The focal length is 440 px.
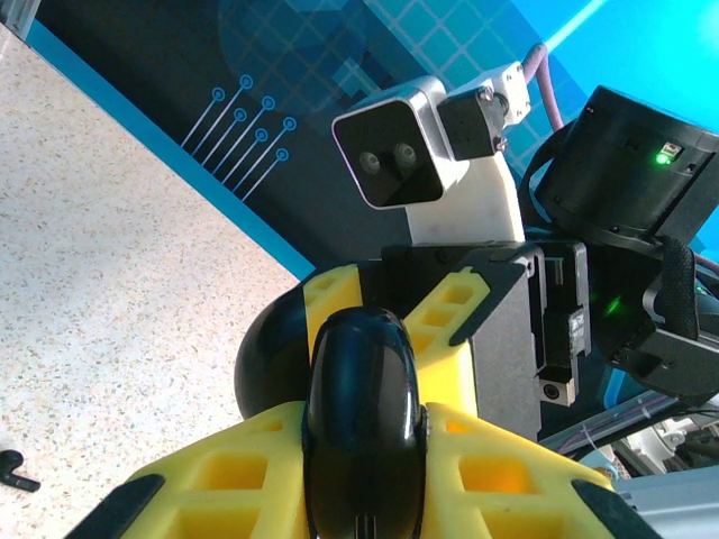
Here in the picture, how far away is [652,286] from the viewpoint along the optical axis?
0.680 feet

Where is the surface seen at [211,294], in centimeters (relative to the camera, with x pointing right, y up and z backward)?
(-16.0, -2.8, -47.2)

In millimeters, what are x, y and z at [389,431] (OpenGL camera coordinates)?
(5, -26, -70)

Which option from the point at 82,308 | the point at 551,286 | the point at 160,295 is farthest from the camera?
the point at 160,295

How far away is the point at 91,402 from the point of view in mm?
323

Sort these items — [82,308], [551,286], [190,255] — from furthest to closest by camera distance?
[190,255]
[82,308]
[551,286]

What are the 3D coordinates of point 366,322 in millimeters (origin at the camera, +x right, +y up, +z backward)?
(1, -10, -81)

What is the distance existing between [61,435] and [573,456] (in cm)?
72.2

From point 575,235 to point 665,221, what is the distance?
39mm

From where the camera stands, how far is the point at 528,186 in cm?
22.1

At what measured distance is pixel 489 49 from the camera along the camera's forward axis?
0.488m

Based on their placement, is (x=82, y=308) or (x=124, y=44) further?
(x=124, y=44)

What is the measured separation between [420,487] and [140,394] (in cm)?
34.5

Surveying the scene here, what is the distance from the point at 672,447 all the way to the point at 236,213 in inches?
49.53

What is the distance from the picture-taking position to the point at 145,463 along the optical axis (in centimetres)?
32.4

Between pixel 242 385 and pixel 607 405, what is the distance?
0.743m

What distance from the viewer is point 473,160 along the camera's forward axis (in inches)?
6.38

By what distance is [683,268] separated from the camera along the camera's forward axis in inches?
7.79

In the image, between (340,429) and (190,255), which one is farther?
(190,255)

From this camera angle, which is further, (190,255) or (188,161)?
(188,161)

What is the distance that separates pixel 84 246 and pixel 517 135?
0.482m

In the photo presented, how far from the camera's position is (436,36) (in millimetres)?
491

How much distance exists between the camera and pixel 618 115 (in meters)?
0.180
